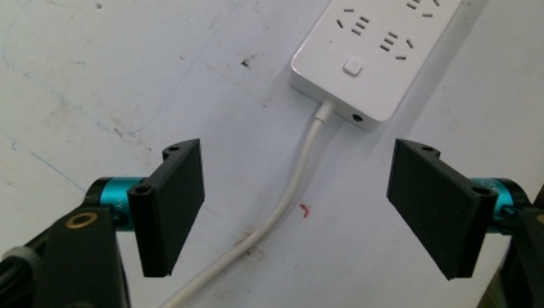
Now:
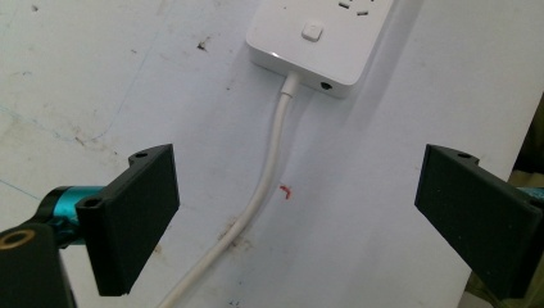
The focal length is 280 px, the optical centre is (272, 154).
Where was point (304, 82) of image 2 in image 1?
[337, 111]
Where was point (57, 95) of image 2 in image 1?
[104, 87]
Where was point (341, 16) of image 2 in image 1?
[381, 57]
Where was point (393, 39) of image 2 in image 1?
[424, 83]
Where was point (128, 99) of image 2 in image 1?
[170, 101]
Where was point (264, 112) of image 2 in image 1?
[295, 132]
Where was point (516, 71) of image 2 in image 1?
[536, 131]
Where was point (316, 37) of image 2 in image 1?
[355, 73]
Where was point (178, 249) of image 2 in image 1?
[195, 249]
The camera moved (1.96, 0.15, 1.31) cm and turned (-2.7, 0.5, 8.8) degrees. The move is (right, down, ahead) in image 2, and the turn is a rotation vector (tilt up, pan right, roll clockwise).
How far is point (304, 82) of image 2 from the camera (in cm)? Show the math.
In image 1: (337, 111)
Lens distortion: small
Corrected for the turn = (337, 111) rotated by (2.7, -0.5, -8.8) degrees = (327, 88)
Shift in x = 327 - 304 = 23 px
Pixels from centre = 327 - 272 = 55 px
Depth = (focal length * move right - pixels from centre * move ahead) / shift = (280 * 1.96 - 55 * 1.31) / 23 = (548.8 - 72.05) / 23 = 476.75 / 23 = 20.7 cm
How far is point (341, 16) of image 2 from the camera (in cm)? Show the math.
In image 1: (381, 57)
Lens distortion: small
Corrected for the turn = (381, 57) rotated by (2.7, -0.5, -8.8) degrees = (363, 27)
Shift in x = 363 - 341 = 22 px
Pixels from centre = 363 - 272 = 91 px
Depth = (focal length * move right - pixels from centre * move ahead) / shift = (280 * 1.96 - 91 * 1.31) / 22 = (548.8 - 119.21) / 22 = 429.59 / 22 = 19.5 cm
